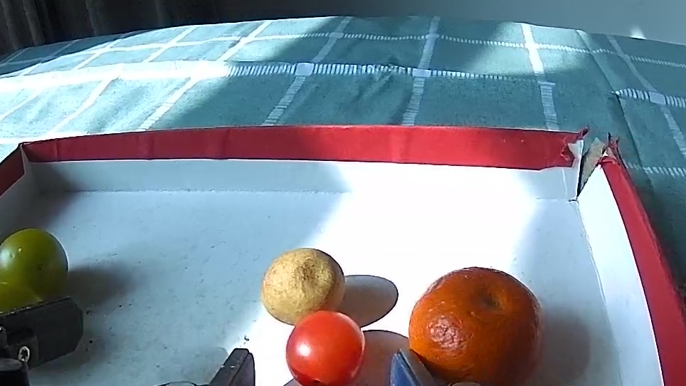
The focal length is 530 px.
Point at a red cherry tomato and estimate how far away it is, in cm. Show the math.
Location: (326, 342)
Opposite edges: (286, 350), (363, 350)
Apparent size = 363 − 286 = 77 px
Actual size ≈ 2.5 cm
Distance from the camera = focal length × actual size ÷ apparent size = 530 × 2.5 ÷ 77 = 17.2 cm
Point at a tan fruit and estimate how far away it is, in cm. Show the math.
Location: (302, 281)
Opposite edges: (262, 298), (341, 270)
Apparent size = √((341 − 262)² + (298 − 270)²) = 84 px
Actual size ≈ 3.0 cm
Distance from the camera = focal length × actual size ÷ apparent size = 530 × 3.0 ÷ 84 = 18.9 cm
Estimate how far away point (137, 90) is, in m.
0.411
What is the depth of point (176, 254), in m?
0.236
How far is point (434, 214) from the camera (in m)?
0.239
